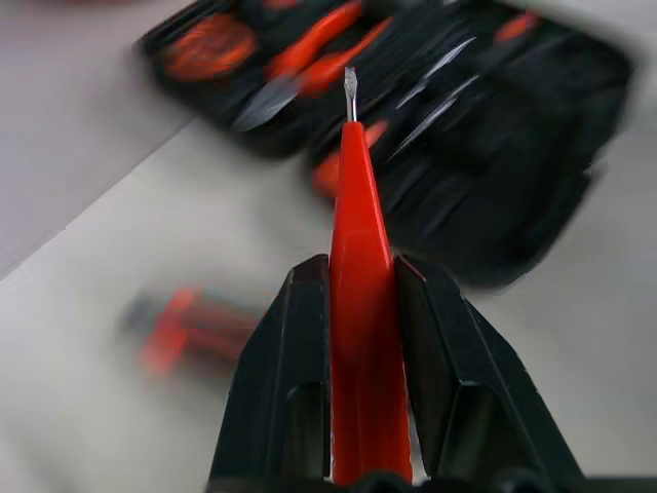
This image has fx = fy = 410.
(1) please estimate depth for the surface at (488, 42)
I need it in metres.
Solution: 0.274 m
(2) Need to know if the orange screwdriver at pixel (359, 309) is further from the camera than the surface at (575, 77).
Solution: Nope
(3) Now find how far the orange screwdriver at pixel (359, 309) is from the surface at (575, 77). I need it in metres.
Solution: 0.273 m
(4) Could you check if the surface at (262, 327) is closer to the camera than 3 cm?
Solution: Nope
